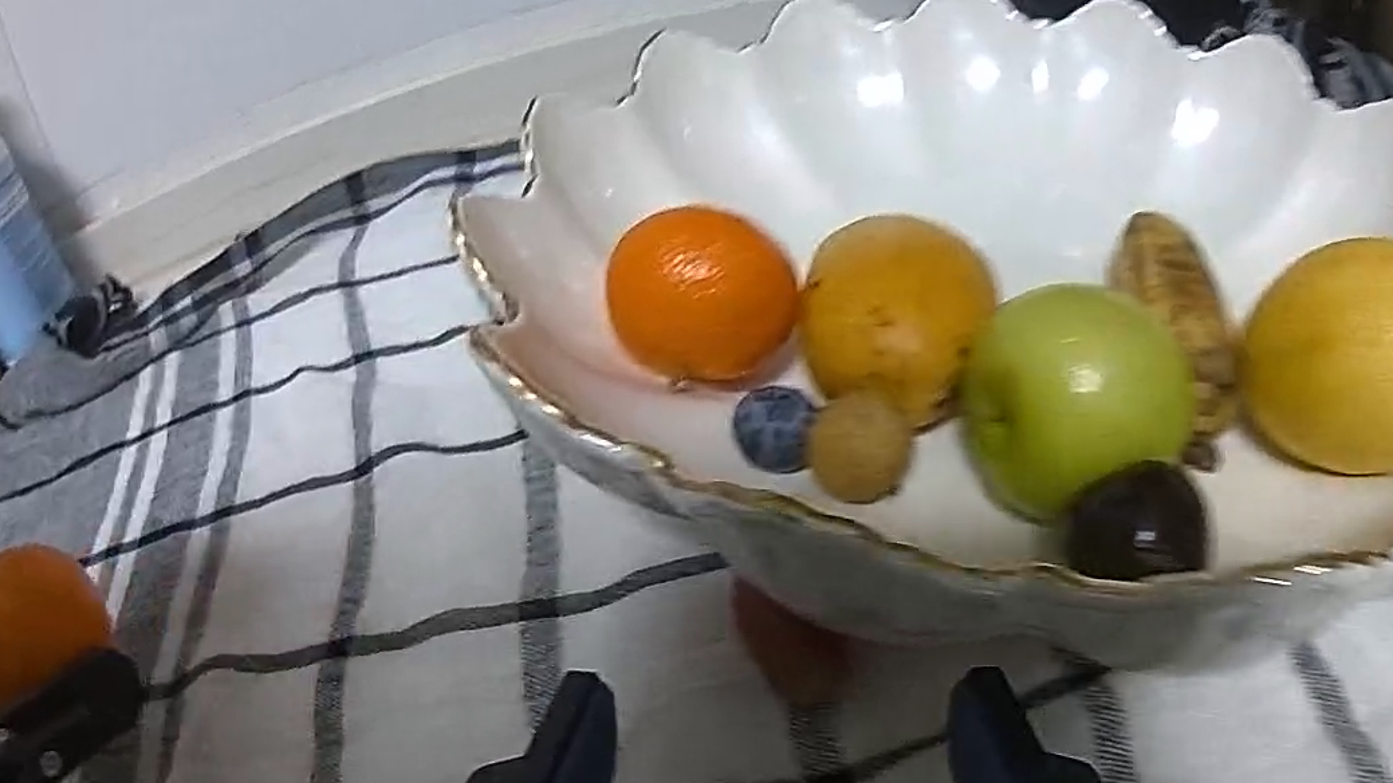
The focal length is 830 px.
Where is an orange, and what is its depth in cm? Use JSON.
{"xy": [697, 290], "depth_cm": 18.4}
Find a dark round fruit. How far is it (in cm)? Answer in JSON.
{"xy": [1137, 520], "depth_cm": 13.5}
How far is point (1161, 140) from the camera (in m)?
0.261
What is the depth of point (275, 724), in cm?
16.1
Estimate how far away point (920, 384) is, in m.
0.177
